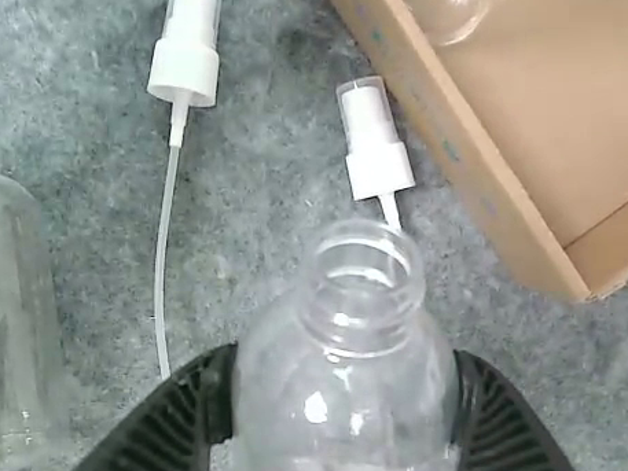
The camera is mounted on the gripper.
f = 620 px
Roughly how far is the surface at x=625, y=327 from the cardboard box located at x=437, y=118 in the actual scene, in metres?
approx 0.121 metres
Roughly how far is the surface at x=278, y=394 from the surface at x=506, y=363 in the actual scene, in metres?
approx 0.151 metres
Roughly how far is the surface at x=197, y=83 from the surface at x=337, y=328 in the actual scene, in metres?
approx 0.130 metres
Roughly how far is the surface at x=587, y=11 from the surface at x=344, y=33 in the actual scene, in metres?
approx 0.094 metres
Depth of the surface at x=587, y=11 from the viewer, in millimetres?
The depth is 240 millimetres.
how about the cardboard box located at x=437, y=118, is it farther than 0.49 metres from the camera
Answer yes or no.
No
